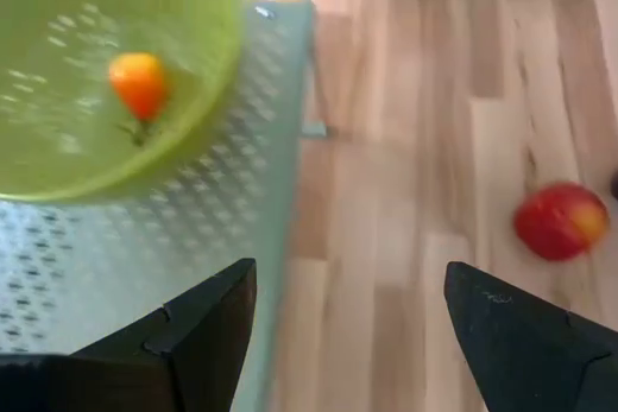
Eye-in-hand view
Would sliding the green colander a little rightward in the image bring it nearer to the small fruit at column 560, row 217?

yes

Which direction word would mislead someone about where the small fruit at column 560, row 217 is relative to the green colander, right or left?

left

